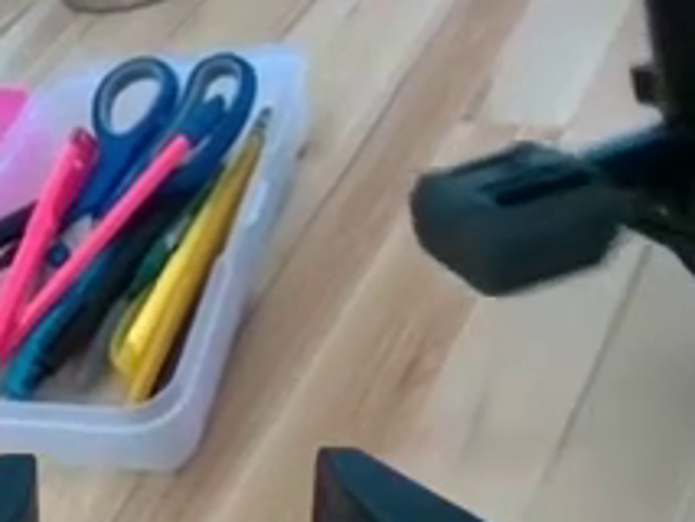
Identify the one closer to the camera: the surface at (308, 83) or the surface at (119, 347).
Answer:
surface at (119, 347)
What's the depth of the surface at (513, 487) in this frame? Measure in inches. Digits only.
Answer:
12.9
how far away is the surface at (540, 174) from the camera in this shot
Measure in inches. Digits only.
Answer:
11.6
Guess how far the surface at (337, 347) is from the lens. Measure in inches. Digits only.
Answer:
15.2
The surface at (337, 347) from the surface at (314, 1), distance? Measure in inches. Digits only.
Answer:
10.2
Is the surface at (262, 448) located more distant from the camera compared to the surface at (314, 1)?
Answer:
No.
